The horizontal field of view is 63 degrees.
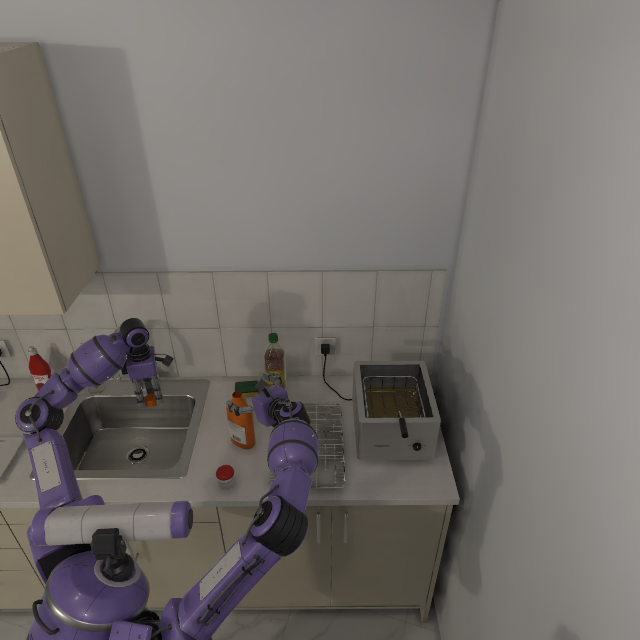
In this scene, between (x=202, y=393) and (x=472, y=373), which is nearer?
(x=472, y=373)

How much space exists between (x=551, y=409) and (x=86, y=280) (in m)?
1.493

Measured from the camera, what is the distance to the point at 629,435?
0.842 meters

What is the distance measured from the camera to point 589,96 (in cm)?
95.8

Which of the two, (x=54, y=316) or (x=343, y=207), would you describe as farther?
(x=54, y=316)

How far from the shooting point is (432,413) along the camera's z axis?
173.2cm

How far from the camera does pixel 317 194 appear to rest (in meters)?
1.746

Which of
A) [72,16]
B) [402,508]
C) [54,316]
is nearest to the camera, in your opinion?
[72,16]

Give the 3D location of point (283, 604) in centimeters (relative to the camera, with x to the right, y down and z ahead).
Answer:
(-15.1, 117.6, 214.0)

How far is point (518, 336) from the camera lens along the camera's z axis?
1.309m

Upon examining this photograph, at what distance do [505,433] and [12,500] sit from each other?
156.2 cm

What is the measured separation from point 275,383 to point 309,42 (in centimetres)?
98.7

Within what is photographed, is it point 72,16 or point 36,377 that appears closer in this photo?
point 72,16

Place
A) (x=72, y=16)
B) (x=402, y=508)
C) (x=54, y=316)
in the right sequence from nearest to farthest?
(x=72, y=16) → (x=402, y=508) → (x=54, y=316)

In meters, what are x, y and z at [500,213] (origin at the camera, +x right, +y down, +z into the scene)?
(0.499, -0.295, 1.432)

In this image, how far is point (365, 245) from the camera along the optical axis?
1855mm

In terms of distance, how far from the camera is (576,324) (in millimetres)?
1013

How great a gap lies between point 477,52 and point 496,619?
5.382 ft

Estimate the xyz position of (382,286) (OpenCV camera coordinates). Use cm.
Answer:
(23.5, -12.6, 194.6)

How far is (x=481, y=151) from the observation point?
159.4cm

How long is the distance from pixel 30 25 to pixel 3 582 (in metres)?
1.994

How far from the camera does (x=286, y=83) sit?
155.0 centimetres

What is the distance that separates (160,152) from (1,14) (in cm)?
53.7
